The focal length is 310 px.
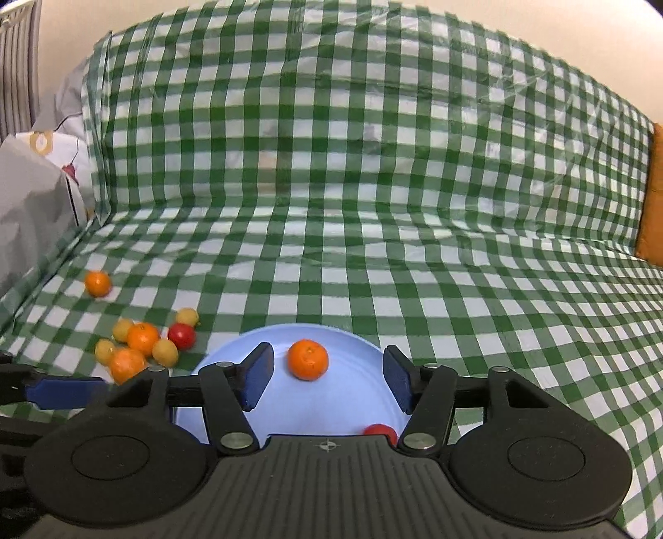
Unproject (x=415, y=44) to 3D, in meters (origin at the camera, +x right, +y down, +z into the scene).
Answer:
(0.156, -0.421, 0.426)

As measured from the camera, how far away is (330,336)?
0.961ft

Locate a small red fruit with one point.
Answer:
[380, 430]

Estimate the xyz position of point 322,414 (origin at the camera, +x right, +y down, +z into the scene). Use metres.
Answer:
(-0.005, 0.116, 0.245)

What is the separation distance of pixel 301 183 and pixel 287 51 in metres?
0.247

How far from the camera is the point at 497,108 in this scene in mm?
465

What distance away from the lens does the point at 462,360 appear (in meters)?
0.306

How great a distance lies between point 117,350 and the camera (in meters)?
0.237

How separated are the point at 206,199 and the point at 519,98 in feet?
2.117

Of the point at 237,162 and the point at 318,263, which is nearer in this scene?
the point at 318,263

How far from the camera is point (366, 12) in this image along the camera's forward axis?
0.402 meters

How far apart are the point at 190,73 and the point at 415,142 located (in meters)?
0.430

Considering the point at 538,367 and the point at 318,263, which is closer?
the point at 538,367

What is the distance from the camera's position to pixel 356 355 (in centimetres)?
28.5

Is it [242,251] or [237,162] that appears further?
[237,162]

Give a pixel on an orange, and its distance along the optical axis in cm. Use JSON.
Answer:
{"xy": [308, 360], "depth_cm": 26.1}

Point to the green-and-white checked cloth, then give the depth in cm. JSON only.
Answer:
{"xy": [373, 249], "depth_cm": 44.9}

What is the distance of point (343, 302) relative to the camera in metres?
0.361

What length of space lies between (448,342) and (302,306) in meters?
0.171

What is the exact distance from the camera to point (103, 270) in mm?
366
